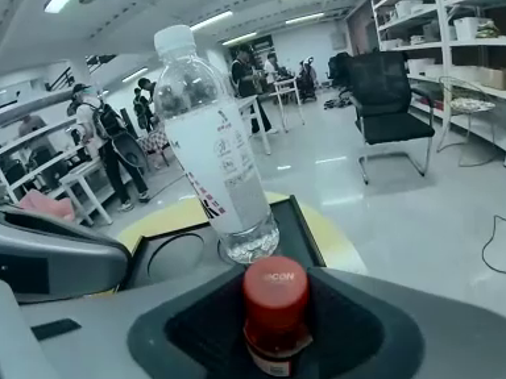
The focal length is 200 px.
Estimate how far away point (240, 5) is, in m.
3.677
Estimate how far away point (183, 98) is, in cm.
12.8
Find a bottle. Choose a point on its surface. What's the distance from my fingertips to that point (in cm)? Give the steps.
Where the fingertips would meet: at (262, 262), depth ≈ 10.7 cm
Bottle: at (207, 134), depth ≈ 13.8 cm
Forward = object depth - fingertip depth = 13.8 - 10.7 = 3.1 cm
Right of the fingertips ≈ -4.2 cm
Down from the fingertips ≈ -7.8 cm
Straight-line distance = √(forward² + right² + down²) = √(3.1² + (-4.2)² + (-7.8)²) = 9.4 cm
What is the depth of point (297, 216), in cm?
23.3
